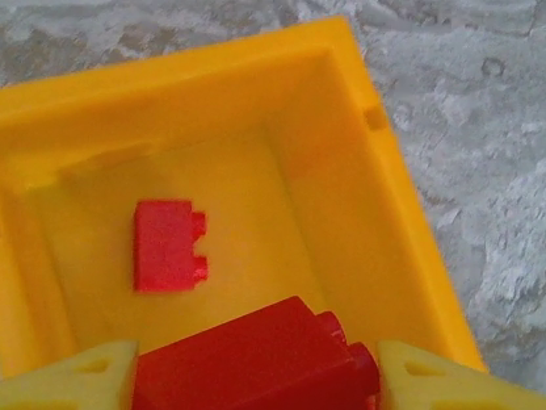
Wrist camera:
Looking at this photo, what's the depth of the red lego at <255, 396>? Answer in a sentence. It's 0.079 m away.
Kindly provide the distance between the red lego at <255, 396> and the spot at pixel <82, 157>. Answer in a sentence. It comes to 0.124 m.
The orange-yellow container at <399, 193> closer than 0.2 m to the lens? yes
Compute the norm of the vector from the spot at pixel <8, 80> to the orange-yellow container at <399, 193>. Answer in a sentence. My estimate is 0.160 m.
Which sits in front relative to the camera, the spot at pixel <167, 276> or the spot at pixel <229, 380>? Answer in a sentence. The spot at pixel <229, 380> is closer.
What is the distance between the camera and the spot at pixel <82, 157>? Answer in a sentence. I'd say 0.175 m.
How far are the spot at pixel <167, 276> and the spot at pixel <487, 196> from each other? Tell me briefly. Approximately 0.164 m.
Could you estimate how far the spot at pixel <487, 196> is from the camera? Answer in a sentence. The spot at pixel <487, 196> sits about 0.255 m away.
